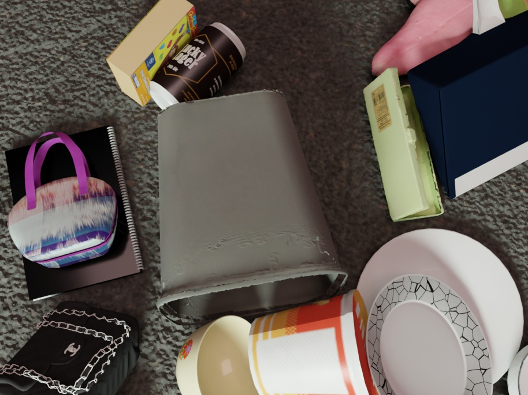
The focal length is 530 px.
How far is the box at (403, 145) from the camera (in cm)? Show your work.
Edges: (383, 72), (418, 219)
Physical size ≈ 19.8 cm
Apparent size = √((418 - 383)² + (219 - 72)²) = 151 px
Depth = focal length · physical size / apparent size = 530 · 19.8 / 151 = 69.5 cm
